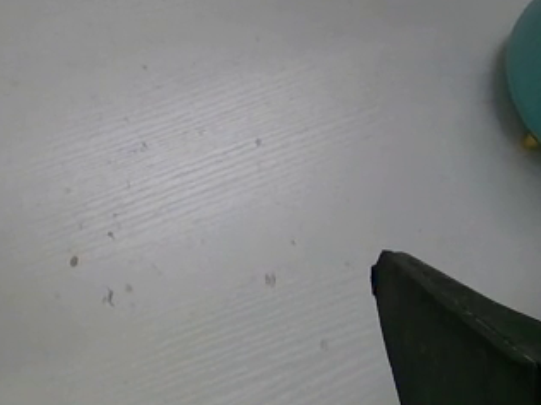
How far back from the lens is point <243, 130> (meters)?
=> ~0.403 m
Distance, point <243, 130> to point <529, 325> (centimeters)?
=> ~31.1 cm
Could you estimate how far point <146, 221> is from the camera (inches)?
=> ~14.6 in
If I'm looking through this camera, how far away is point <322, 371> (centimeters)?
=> ~37.0 cm
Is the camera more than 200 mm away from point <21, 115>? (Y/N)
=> Y
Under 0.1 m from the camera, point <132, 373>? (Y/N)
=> N
